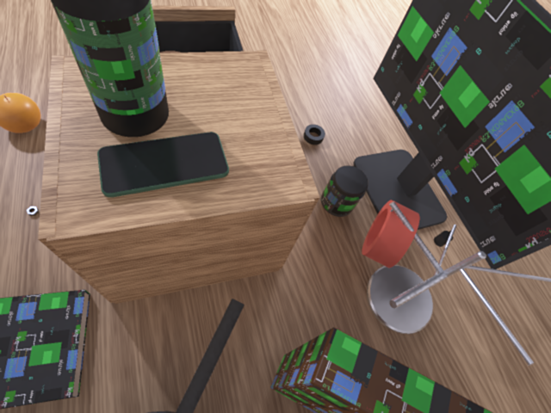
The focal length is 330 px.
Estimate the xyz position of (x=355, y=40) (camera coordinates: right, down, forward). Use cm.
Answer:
(26.5, -54.9, 109.5)

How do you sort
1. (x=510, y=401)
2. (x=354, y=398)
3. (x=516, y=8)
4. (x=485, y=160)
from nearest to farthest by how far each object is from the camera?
(x=354, y=398) → (x=516, y=8) → (x=485, y=160) → (x=510, y=401)

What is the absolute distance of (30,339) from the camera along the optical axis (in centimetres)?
51.7

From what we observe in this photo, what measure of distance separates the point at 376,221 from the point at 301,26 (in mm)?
778

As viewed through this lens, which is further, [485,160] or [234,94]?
[485,160]

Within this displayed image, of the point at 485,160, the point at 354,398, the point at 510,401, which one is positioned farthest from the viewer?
the point at 510,401

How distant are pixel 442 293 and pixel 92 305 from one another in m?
0.679

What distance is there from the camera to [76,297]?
0.556 m

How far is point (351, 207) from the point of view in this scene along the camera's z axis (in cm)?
71.4

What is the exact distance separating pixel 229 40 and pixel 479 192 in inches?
21.94

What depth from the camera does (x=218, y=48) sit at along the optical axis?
680 mm

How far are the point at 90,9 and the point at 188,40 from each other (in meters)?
0.394

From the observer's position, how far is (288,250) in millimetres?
572

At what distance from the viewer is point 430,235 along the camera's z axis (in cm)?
76.4

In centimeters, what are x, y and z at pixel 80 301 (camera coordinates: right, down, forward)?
(-32.5, 15.9, 55.4)

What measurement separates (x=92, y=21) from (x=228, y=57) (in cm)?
26.5

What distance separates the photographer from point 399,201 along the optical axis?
78.5 centimetres

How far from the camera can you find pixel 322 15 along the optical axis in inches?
44.72

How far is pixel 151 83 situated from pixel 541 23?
519mm

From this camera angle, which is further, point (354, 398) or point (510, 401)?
point (510, 401)

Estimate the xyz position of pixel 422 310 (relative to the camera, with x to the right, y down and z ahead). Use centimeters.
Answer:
(29.0, 20.5, 65.8)

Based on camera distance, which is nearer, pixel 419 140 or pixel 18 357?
pixel 18 357

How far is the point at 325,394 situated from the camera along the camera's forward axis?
340 millimetres
